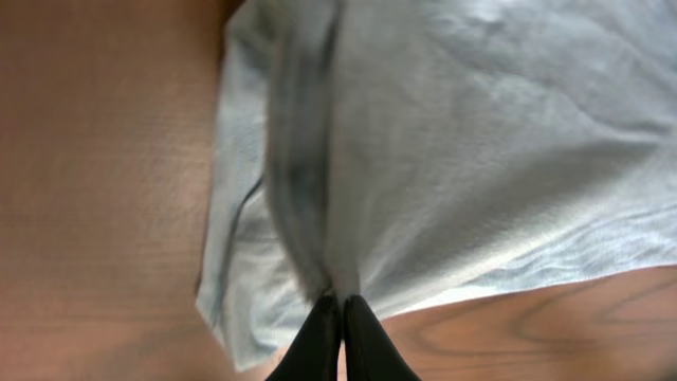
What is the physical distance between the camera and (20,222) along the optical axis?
0.160m

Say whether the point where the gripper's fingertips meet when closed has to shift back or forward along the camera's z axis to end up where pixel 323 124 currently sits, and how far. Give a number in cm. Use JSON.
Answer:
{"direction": "forward", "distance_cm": 7.8}

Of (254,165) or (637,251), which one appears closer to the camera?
(254,165)

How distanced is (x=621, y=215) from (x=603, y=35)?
5.58 inches

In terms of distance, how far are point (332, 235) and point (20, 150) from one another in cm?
14.7

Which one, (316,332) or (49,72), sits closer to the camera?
(316,332)

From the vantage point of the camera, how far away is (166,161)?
16.3 centimetres

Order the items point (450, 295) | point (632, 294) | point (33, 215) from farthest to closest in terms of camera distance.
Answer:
point (632, 294), point (450, 295), point (33, 215)

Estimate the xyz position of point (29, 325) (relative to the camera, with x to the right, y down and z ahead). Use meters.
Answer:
(-0.168, 0.072, 0.184)

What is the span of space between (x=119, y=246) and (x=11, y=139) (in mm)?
65

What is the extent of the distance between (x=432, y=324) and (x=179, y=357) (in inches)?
7.08

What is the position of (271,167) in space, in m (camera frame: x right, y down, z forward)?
(-0.035, -0.012, 0.174)

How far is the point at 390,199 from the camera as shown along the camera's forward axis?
19.8 centimetres

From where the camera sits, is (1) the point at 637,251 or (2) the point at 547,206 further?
(1) the point at 637,251

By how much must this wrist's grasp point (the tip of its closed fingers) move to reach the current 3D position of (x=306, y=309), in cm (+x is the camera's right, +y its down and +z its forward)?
(-2.0, 3.9, 11.5)

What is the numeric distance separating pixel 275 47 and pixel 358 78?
4.1 centimetres

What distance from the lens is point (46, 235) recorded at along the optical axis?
0.165 meters

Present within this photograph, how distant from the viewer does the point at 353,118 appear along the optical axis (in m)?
0.176

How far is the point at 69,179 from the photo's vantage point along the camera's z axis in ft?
0.513

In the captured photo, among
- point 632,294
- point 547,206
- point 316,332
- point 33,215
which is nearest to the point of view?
point 316,332

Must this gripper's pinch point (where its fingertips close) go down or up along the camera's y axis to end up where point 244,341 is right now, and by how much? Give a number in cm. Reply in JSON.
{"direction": "down", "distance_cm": 5.9}

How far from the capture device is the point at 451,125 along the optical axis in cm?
19.2

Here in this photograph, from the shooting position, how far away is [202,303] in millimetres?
203

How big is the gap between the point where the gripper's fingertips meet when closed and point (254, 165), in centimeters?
10.0

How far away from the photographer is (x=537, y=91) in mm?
198

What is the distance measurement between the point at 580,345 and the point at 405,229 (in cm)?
26.5

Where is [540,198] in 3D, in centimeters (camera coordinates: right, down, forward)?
(13.0, 0.5, 22.4)
